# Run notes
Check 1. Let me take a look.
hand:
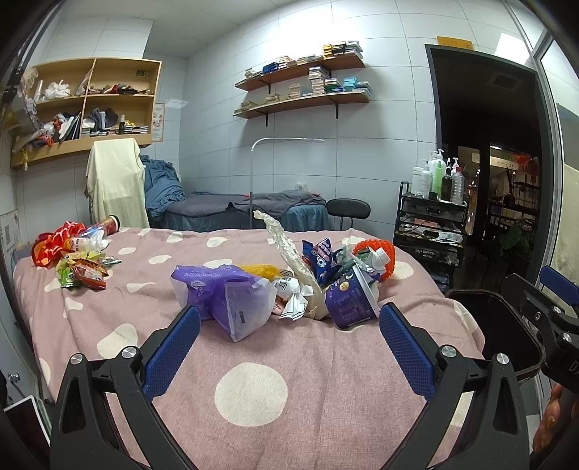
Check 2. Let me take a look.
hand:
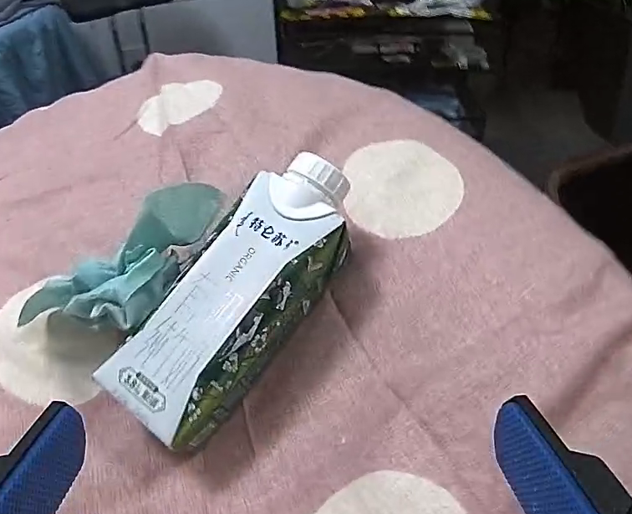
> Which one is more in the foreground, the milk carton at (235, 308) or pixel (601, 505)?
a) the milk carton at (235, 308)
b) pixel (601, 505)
b
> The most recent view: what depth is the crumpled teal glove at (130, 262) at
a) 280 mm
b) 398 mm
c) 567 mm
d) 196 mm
d
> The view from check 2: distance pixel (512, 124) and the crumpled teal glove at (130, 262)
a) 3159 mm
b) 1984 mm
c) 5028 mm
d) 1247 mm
b
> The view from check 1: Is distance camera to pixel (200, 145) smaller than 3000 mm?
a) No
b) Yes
b
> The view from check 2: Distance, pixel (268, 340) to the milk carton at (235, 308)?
19 mm
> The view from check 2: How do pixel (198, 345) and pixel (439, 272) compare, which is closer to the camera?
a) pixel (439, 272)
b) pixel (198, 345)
b
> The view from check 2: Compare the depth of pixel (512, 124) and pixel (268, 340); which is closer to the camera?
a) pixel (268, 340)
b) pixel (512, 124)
a
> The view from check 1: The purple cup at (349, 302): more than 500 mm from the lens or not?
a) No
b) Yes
a
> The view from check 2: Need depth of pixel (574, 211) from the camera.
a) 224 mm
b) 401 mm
b
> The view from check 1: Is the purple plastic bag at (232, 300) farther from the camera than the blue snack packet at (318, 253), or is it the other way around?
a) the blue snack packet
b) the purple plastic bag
a
